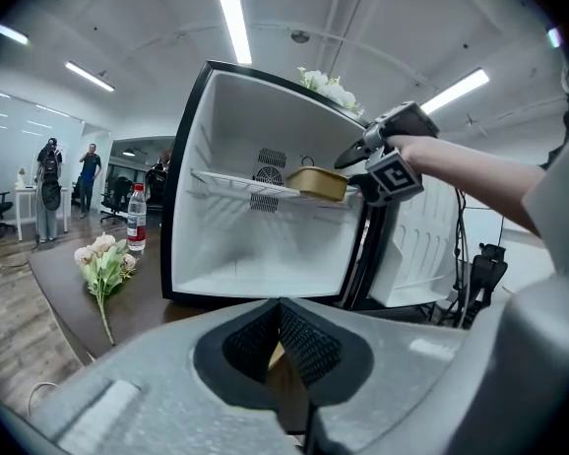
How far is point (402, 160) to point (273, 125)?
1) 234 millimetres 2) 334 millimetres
2)
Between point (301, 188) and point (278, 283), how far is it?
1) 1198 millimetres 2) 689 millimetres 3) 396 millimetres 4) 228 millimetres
4)
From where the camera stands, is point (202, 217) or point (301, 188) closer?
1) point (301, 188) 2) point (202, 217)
1)
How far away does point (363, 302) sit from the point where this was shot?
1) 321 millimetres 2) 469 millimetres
1)
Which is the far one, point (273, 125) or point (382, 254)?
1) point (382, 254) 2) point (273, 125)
2)
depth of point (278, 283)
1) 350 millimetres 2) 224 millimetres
1)
